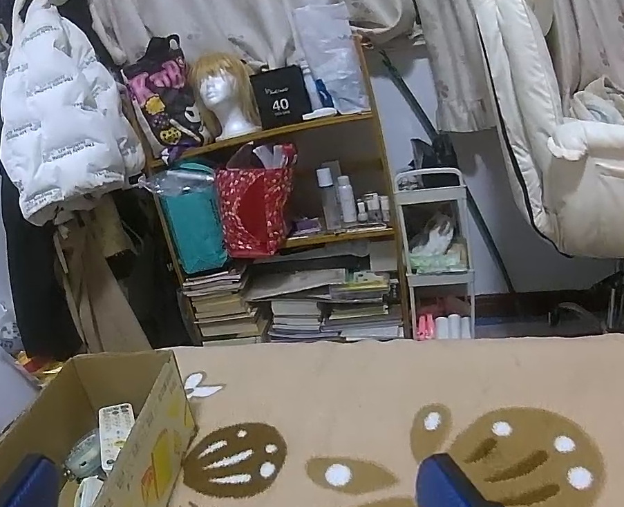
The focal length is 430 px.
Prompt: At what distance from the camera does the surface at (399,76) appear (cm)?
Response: I'd say 129.1 cm.

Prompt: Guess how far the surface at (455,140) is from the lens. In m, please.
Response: The depth is 1.322 m.

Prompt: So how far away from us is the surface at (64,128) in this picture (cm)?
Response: I'd estimate 91.9 cm.

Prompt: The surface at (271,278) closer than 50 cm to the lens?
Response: no

